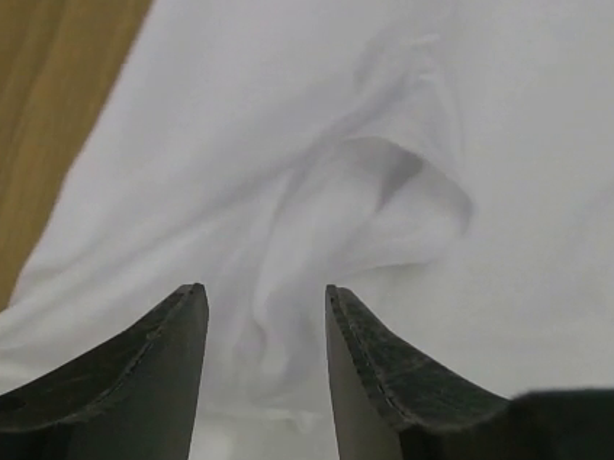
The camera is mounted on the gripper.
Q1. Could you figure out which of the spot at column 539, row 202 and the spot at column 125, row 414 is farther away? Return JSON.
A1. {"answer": "spot at column 539, row 202"}

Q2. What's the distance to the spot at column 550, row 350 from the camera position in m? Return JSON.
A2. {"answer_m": 0.257}

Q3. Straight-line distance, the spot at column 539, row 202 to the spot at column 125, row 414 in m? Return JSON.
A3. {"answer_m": 0.217}

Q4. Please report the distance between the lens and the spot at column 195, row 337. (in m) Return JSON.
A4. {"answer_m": 0.131}

